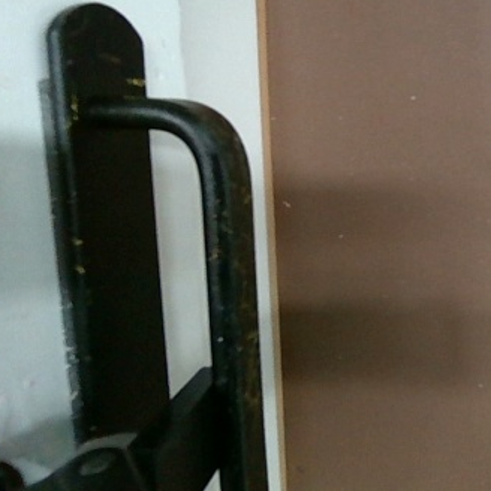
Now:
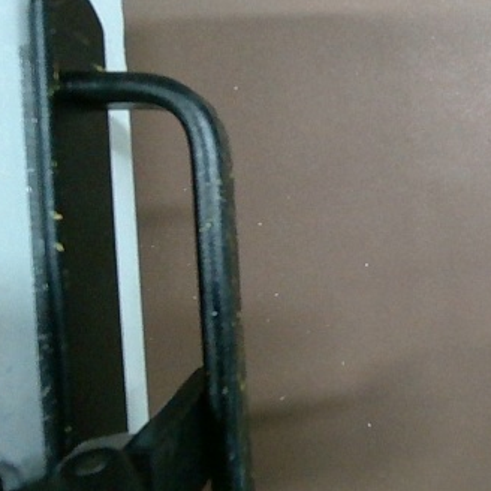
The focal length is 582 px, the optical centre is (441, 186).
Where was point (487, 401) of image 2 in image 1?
out of view
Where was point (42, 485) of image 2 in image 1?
on the gripper
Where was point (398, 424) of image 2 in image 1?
out of view
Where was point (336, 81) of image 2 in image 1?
out of view
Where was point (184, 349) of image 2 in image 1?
out of view
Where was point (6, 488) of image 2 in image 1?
on the gripper
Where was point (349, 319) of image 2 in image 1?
out of view
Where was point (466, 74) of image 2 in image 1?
out of view
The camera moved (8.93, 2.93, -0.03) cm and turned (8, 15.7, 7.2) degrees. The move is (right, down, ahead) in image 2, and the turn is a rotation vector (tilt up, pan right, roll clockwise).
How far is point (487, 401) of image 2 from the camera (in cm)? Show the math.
In image 1: out of view, so can't triangulate
Estimated depth ≈ 30.0 cm
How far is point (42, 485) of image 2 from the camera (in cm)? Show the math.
In image 1: it moves with the camera, so can't triangulate
Estimated depth ≈ 10.5 cm
